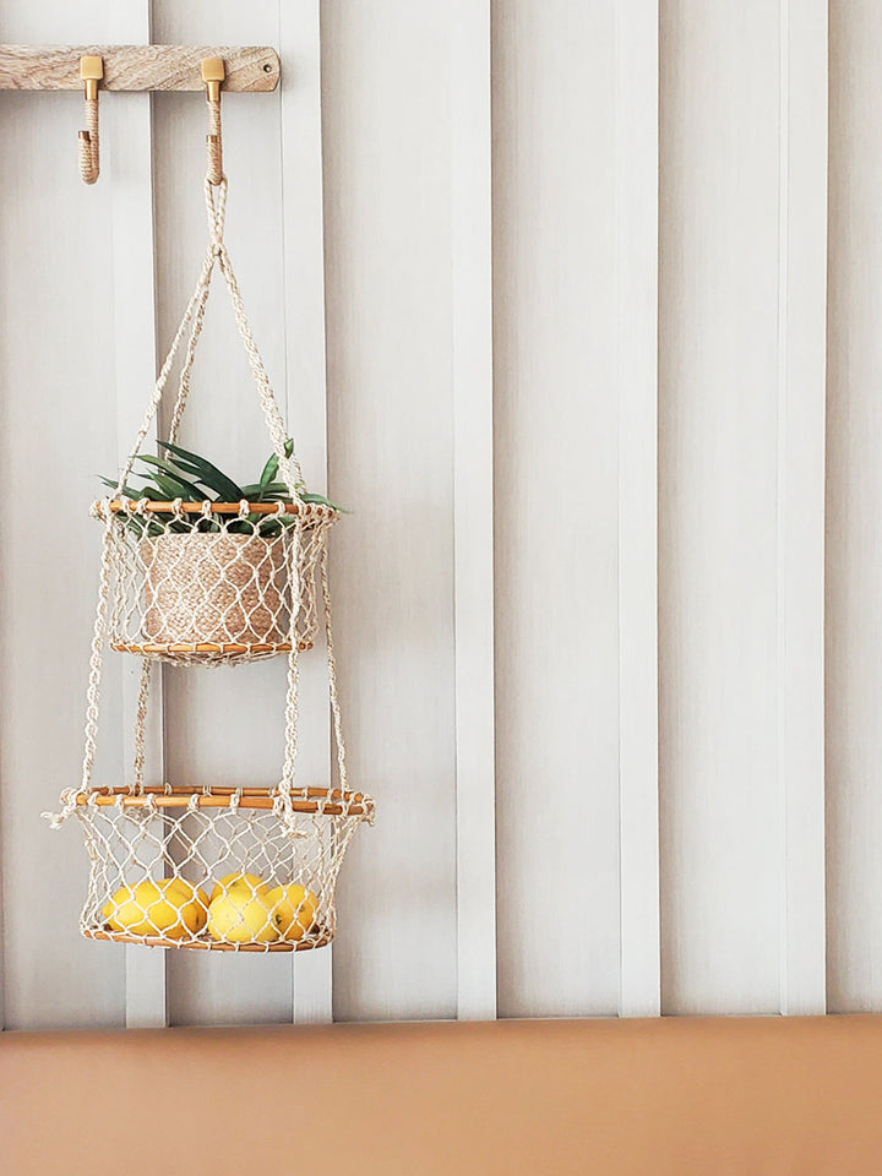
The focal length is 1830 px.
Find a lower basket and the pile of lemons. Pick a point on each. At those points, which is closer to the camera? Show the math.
Lower basket: pixel (217, 866), depth ≈ 187.4 cm
Pile of lemons: pixel (217, 910), depth ≈ 170.2 cm
Depths: 170.2 < 187.4
Closer to the camera: pile of lemons
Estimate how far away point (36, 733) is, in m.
1.87
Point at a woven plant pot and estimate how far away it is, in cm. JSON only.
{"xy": [214, 589], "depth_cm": 168.3}
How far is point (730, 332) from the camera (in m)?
1.92
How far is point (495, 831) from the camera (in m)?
1.90
